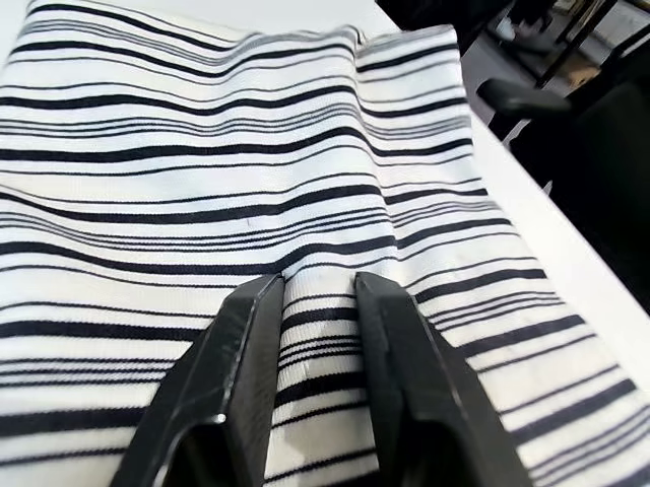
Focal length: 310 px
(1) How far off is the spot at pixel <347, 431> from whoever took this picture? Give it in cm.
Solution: Close to 8.0 cm.
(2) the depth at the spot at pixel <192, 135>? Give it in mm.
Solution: Approximately 123 mm.
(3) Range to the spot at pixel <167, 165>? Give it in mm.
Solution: About 114 mm from the camera.
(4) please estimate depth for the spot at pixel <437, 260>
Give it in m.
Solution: 0.113 m from the camera.
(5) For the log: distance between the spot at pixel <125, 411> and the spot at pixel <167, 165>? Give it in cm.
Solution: roughly 8.3 cm
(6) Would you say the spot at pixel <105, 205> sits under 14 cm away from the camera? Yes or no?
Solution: Yes.
